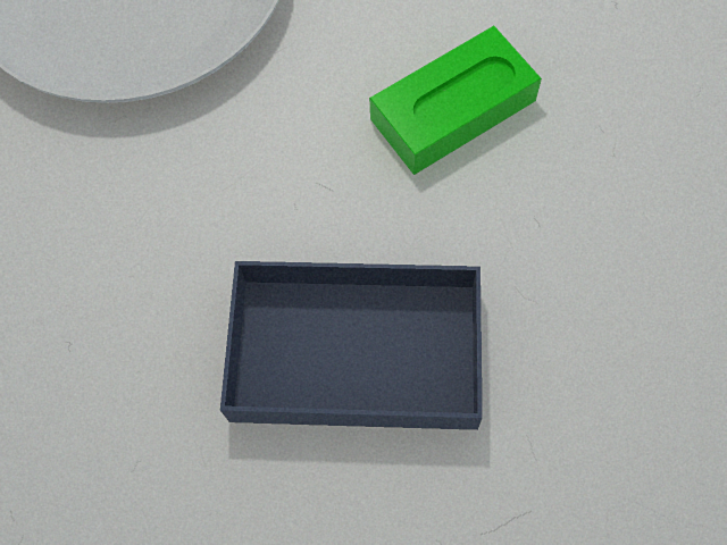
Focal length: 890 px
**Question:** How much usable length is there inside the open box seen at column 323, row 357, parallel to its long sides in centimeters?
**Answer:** 11.5 centimeters

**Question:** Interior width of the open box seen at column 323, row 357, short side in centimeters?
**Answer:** 7.0 centimeters

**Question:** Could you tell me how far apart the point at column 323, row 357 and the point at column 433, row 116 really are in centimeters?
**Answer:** 14.0 centimeters

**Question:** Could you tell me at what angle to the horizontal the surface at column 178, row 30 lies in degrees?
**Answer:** 0 degrees

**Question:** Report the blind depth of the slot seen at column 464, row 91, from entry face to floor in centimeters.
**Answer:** 0.4 centimeters

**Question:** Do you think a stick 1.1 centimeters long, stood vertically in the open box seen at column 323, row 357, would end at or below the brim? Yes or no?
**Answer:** yes

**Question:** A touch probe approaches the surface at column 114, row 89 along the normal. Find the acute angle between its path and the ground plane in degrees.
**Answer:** 65 degrees

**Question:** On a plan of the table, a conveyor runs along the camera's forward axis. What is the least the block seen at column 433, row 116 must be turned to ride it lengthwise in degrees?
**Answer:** 61 degrees

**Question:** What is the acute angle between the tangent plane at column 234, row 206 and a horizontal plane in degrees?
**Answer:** 0 degrees

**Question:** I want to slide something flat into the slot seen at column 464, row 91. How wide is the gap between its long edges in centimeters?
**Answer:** 2.1 centimeters

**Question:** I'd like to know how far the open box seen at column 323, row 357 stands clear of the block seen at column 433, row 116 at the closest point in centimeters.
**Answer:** 6.3 centimeters

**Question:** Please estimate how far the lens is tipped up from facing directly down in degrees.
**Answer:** 22 degrees

